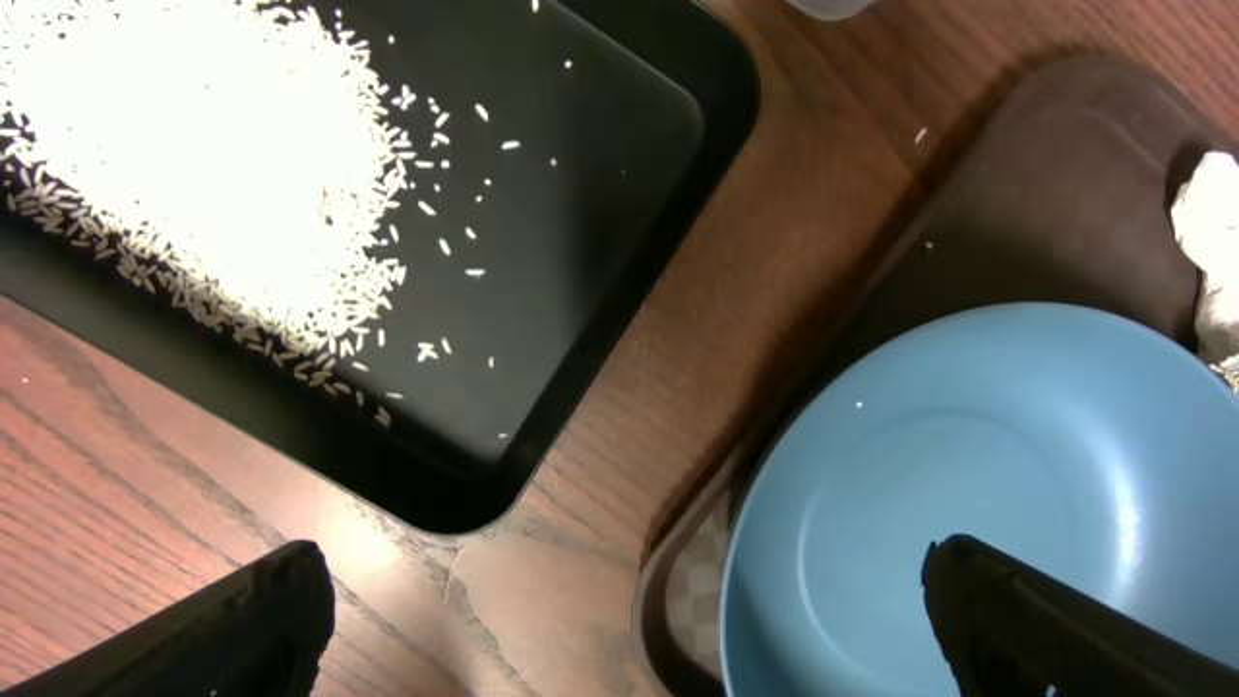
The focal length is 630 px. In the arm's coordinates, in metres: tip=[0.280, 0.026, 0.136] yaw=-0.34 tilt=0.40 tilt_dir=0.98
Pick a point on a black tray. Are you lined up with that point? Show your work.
Black tray: pixel (579, 233)
Where the gripper would land: (581, 413)
Error right in the image ≈ -0.001 m
Error up in the image ≈ 0.068 m
Image right, in the arm's axes = (cos(yaw), sin(yaw)) = (cos(-0.34), sin(-0.34)) = (0.943, -0.333)
Image up, in the arm's axes = (-sin(yaw), cos(yaw)) = (0.333, 0.943)
Move = error right × image right + error up × image up = -0.001 × (0.943, -0.333) + 0.068 × (0.333, 0.943) = (0.022, 0.064) m
Goal = tip + move = (0.280, 0.026) + (0.022, 0.064) = (0.302, 0.090) m
Length of the move = √(0.022² + 0.064²) = 0.068 m
Lined up (within 0.02 m)? 0.068 ≥ 0.02, so no
